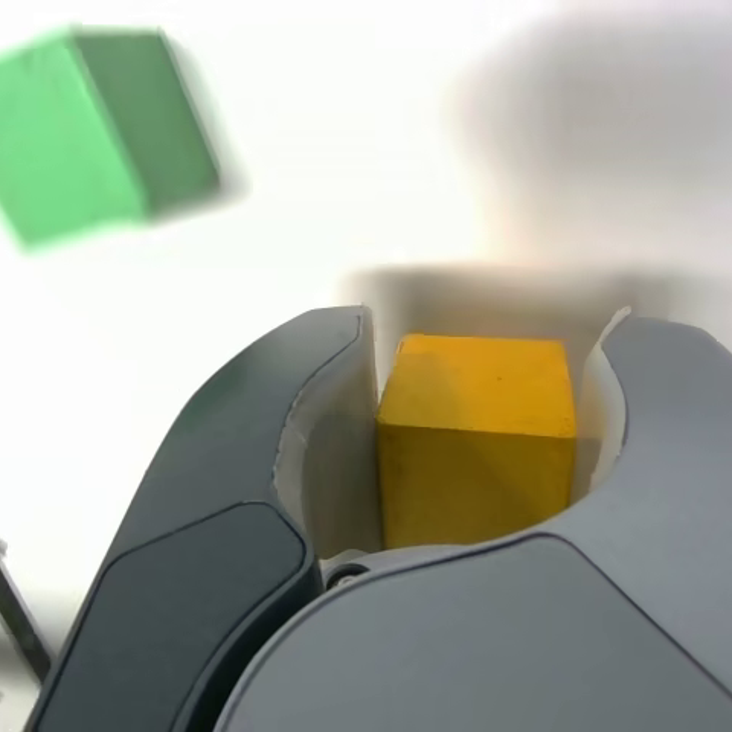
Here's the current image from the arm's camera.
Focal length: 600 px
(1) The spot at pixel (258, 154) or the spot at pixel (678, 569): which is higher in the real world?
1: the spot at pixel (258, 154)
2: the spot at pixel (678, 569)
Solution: 2
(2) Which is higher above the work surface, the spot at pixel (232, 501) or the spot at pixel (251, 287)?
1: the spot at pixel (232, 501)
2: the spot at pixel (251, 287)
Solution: 1
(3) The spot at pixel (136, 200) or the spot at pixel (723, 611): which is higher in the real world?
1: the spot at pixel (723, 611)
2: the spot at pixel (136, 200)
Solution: 1
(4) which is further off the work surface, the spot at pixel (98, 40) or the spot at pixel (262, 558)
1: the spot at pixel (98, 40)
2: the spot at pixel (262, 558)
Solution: 2
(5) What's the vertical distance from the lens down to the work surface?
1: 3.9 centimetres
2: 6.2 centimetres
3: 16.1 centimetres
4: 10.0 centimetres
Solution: 3
